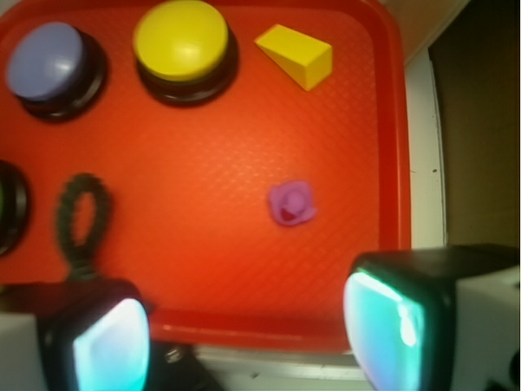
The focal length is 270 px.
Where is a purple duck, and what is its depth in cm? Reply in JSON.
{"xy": [292, 204], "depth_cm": 23.0}
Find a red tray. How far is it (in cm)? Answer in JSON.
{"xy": [244, 106], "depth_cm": 25.2}
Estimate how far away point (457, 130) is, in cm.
23.3
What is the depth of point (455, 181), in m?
0.234
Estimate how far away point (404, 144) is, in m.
0.224
